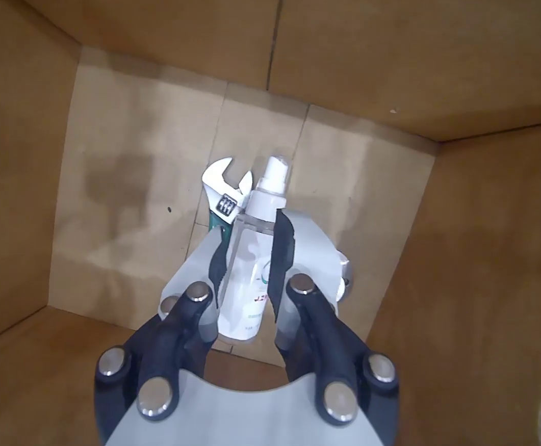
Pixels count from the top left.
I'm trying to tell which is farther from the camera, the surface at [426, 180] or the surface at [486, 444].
surface at [426, 180]
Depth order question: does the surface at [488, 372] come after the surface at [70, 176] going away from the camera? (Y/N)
N
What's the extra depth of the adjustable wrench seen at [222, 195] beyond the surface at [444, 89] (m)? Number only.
0.065
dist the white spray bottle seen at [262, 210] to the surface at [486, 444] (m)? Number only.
0.172
